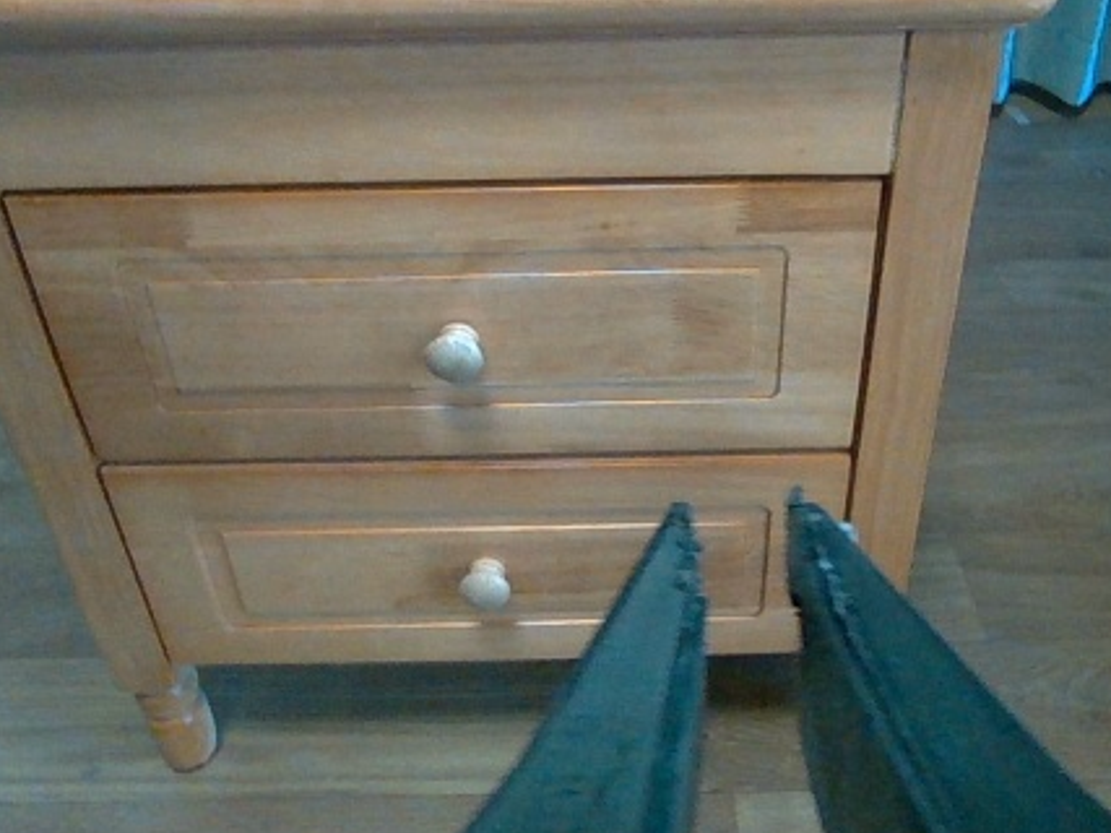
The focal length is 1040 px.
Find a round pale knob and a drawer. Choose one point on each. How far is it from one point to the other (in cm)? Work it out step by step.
Round pale knob: at (487, 589), depth ≈ 53.0 cm
Drawer: at (643, 316), depth ≈ 46.4 cm
Offset in the image plane ≈ 16.2 cm
Depth offset = 53.0 − 46.4 = 6.6 cm
Distance = √(offset in the image plane² + depth offset²) = √(16.2² + 6.6²) = 17.5 cm
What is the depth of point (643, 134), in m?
0.418
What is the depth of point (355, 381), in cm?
48.0
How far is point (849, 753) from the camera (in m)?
0.075
